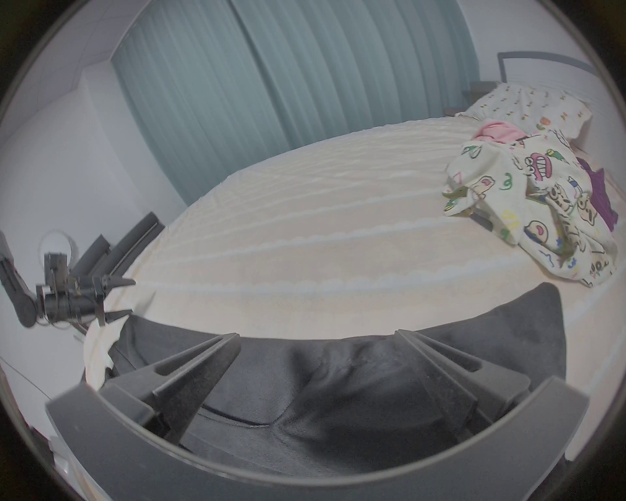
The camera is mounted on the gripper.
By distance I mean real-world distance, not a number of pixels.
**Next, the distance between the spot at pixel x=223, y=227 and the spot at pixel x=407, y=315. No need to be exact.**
Around 42cm, point to point.

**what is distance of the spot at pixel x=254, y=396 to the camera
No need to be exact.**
It's roughly 10cm from the lens.

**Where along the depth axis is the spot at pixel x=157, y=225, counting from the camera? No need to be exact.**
It's about 156cm away.

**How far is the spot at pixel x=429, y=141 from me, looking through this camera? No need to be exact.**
Close to 39cm.

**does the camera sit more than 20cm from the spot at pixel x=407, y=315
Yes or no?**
no

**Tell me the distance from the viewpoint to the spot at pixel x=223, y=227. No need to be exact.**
Roughly 39cm from the viewpoint.

